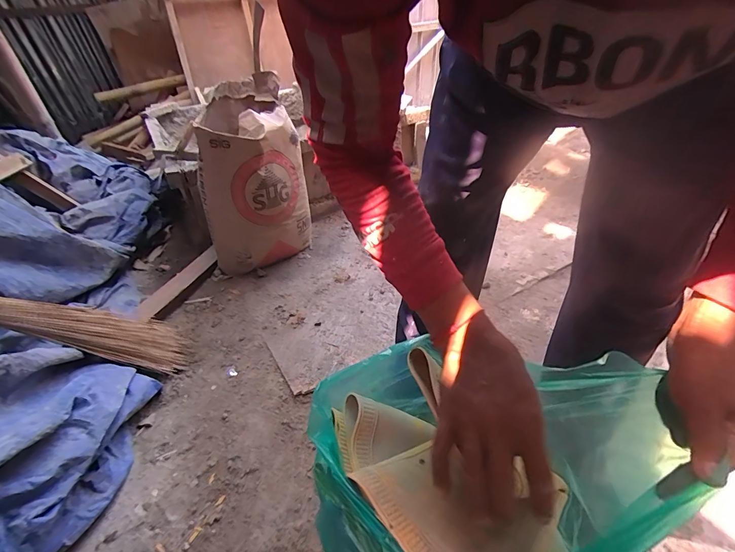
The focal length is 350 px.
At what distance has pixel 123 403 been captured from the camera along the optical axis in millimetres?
696

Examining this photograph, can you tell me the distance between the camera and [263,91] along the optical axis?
3.663ft

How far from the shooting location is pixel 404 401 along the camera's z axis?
21.19 inches

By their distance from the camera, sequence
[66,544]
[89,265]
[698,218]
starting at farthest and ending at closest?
1. [89,265]
2. [66,544]
3. [698,218]

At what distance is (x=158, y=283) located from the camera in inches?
49.26

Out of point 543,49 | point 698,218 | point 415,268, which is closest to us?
point 543,49

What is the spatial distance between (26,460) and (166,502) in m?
0.230

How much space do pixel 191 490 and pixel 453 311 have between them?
2.136 ft

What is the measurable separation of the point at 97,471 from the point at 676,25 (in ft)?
3.085

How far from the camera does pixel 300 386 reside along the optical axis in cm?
82.2

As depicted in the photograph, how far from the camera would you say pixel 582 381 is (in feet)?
1.318

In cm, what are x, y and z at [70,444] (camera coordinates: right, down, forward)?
(-50.6, 28.7, 59.8)

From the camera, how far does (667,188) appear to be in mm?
454

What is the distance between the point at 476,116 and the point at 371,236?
24.9 cm

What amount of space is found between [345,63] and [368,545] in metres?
0.423

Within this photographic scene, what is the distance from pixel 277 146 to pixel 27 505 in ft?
2.986

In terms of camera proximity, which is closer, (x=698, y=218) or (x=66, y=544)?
(x=698, y=218)

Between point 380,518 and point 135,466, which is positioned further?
point 135,466

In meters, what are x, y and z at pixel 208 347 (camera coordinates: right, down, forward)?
(-0.432, 0.193, 0.953)

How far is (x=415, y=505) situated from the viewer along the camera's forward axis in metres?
0.386

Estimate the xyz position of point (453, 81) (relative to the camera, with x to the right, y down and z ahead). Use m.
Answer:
(0.118, -0.265, 0.481)

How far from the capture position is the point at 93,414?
0.624 metres
